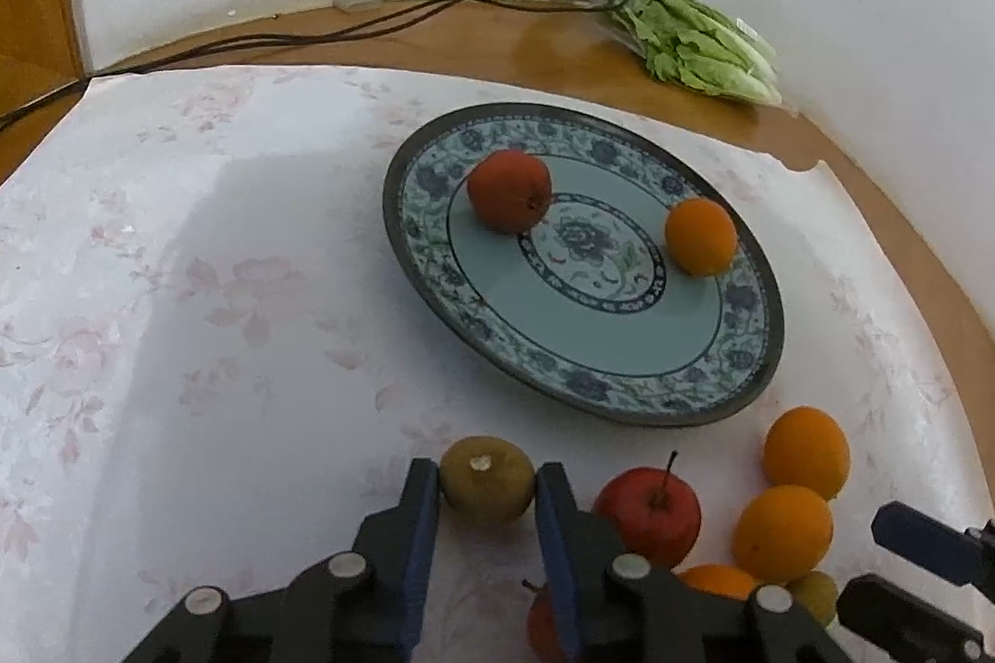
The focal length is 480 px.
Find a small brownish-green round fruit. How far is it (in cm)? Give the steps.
Location: (487, 481)
Edges: (439, 479), (534, 479)
Apparent span = 534 - 439 = 95 px
True span ≈ 2.3 cm
Distance from the camera = focal length * true span / apparent span = 480 * 2.3 / 95 = 11.6 cm
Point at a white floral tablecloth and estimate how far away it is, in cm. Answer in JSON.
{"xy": [111, 304], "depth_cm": 13.2}
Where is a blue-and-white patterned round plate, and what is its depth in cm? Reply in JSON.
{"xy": [746, 393], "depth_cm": 15.2}
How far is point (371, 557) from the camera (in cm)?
8.3
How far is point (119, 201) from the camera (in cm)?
15.7
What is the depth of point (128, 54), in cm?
24.0
